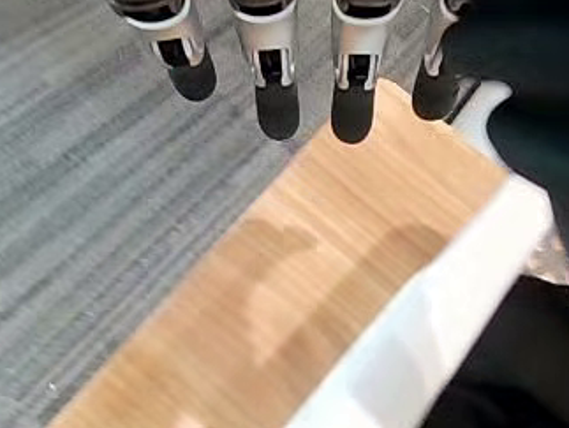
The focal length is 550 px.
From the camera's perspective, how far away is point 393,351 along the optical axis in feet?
0.443

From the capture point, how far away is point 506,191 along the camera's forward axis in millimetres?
160

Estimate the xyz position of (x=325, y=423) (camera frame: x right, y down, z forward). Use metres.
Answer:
(0.010, 0.049, 0.129)

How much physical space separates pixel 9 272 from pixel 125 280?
12.4 cm

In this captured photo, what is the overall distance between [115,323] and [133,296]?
0.119 ft

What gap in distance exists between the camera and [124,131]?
2.530 feet

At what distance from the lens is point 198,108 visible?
2.698 feet

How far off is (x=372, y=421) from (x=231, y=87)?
775 mm

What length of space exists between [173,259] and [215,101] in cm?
26.0

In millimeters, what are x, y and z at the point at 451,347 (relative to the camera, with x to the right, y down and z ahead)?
(42, 34, 137)

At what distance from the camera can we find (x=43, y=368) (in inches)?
24.48

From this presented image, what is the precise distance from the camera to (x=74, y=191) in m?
0.715

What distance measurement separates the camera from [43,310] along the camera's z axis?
64.6 cm

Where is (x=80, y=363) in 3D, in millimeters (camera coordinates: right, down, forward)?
(-225, 166, 635)

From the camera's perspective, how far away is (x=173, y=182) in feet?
2.502

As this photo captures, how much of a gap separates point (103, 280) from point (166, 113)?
0.852 feet

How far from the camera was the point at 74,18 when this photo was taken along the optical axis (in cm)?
81.6

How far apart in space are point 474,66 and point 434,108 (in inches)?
4.16
